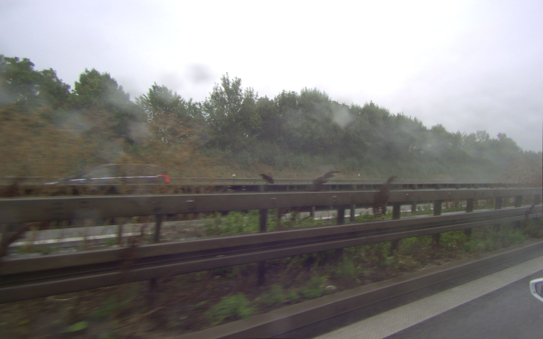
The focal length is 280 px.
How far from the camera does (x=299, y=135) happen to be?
38.3 m

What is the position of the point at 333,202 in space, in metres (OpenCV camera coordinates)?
(0.84, 0.42, 3.91)

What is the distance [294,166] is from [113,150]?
29.8 m

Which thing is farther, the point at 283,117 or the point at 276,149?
the point at 283,117

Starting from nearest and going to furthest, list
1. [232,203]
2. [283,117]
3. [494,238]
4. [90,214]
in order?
[90,214] → [232,203] → [494,238] → [283,117]

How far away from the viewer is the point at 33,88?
110 ft

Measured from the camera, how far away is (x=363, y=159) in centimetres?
3990

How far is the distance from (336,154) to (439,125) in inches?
1167

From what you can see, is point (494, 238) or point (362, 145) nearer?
point (494, 238)

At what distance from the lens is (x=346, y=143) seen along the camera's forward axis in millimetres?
40753

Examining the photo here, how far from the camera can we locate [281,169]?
1254 inches

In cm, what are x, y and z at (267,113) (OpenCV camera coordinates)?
(-75, -693, 3484)

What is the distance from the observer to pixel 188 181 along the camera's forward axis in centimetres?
366

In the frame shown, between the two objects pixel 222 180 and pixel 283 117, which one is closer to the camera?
pixel 222 180

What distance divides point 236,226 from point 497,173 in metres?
11.0

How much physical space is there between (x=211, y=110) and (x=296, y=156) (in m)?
11.2

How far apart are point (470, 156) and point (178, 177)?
234 ft

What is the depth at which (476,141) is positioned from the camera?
6341cm

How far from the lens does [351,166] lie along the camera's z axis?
38592mm

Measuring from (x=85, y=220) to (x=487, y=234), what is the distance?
6972 mm

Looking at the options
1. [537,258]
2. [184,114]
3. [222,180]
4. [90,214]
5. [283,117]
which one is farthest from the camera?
[283,117]

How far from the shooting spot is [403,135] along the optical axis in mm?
45399

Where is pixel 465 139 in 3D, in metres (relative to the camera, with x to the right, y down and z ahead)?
(43.37, -6.99, 62.85)
